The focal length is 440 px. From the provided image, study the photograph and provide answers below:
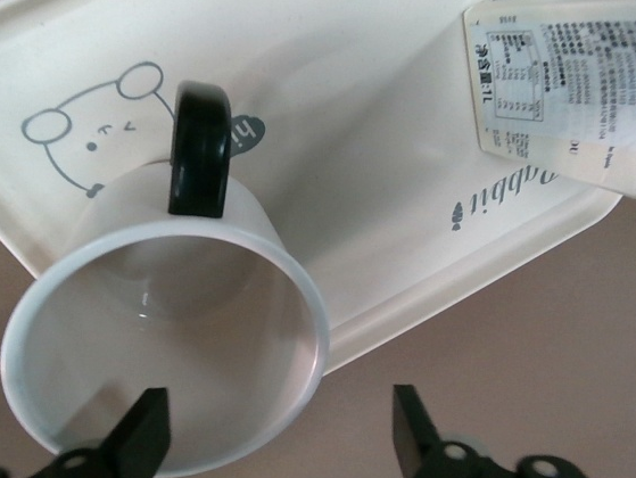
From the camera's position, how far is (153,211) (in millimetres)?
124

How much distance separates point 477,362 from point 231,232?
242 mm

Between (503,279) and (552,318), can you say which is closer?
(503,279)

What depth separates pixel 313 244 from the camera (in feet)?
0.747

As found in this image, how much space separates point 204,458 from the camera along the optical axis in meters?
0.154

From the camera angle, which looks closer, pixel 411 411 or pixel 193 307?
pixel 411 411

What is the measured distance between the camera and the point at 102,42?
0.542 feet

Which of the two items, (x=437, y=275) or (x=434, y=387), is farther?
(x=434, y=387)

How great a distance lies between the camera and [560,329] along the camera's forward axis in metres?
0.317

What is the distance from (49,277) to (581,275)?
0.314 meters

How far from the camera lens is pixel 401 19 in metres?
0.196

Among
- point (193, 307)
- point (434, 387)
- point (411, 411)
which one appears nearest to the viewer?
point (411, 411)

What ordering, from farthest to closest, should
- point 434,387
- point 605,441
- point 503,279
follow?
point 605,441, point 434,387, point 503,279

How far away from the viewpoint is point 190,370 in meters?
0.189

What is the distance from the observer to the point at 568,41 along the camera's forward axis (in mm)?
161

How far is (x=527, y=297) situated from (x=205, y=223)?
0.247 m

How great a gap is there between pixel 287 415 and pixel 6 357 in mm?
87

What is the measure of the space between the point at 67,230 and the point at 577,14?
0.216 m

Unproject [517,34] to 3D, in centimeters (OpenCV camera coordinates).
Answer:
(8.2, -8.4, 18.0)

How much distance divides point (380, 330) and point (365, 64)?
146 millimetres

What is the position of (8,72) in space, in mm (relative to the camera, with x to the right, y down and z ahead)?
(-115, -62, 160)

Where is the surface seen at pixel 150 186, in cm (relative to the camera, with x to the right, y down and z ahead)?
(-5.9, -1.9, 15.4)

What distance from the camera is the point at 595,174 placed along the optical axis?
0.570 ft
